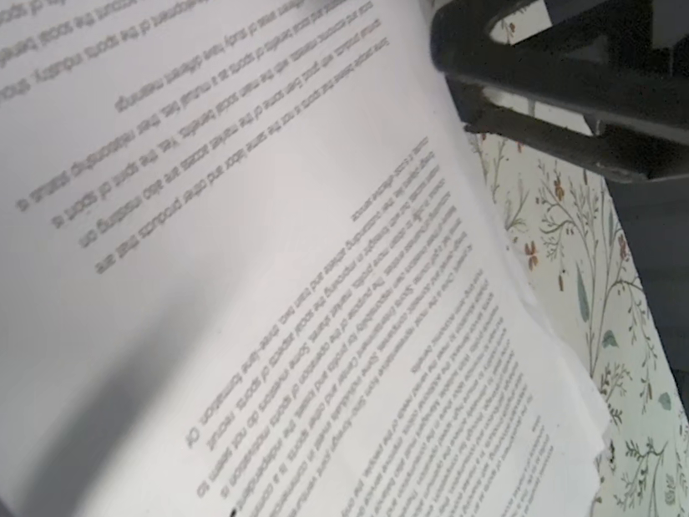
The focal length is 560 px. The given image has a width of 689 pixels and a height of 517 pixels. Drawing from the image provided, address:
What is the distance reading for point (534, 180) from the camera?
1.035 feet

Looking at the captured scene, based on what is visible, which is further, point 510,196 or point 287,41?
point 510,196

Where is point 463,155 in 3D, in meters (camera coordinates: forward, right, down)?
(0.253, 0.047, -0.041)

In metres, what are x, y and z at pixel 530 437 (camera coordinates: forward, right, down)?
(0.273, 0.078, 0.073)

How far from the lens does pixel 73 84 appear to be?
0.372 ft

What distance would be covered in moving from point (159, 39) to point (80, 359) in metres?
0.075

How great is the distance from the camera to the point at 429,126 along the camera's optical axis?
0.764ft

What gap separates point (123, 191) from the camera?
121 mm

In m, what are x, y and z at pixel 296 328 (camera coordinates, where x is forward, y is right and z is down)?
(0.162, -0.015, 0.019)

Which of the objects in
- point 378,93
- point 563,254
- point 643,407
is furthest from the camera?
point 643,407

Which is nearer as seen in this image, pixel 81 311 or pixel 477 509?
pixel 81 311

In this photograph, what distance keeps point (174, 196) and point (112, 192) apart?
0.056 feet

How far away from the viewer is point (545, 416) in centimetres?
28.9

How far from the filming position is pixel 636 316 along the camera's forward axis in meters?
0.425

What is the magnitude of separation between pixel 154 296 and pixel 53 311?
25mm

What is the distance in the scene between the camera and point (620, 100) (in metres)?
0.146

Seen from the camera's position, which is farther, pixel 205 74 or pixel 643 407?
pixel 643 407

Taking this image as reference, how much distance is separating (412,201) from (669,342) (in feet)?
1.390

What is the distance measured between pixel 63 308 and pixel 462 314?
16.4 cm

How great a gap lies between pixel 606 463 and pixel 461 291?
174mm

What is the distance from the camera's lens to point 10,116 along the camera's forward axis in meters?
0.101

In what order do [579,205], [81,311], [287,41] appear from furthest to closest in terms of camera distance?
1. [579,205]
2. [287,41]
3. [81,311]

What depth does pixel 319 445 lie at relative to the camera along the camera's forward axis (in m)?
0.164
